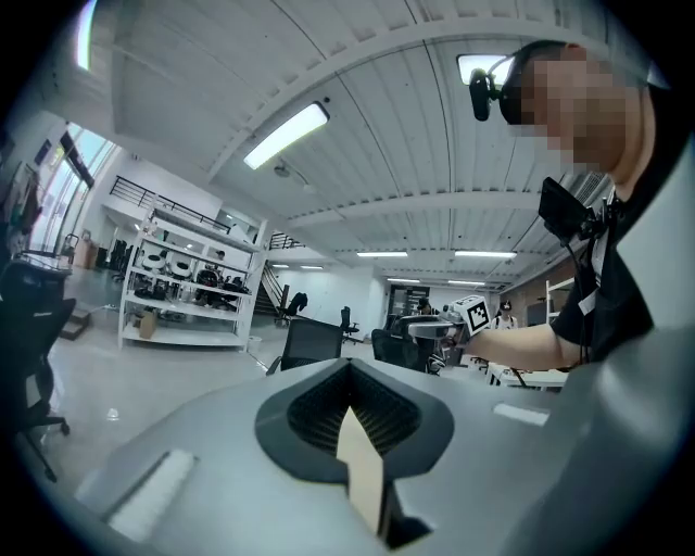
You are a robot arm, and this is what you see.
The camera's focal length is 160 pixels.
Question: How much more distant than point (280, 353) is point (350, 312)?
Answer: Roughly 6.4 ft farther from the camera.

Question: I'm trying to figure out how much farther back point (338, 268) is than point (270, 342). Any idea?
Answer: It's 5.9 ft deeper.

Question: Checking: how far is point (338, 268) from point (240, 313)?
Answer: roughly 9.9 ft

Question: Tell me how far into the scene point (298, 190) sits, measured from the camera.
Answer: I'd estimate 8.2 ft.

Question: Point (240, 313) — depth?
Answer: Its depth is about 9.2 ft.

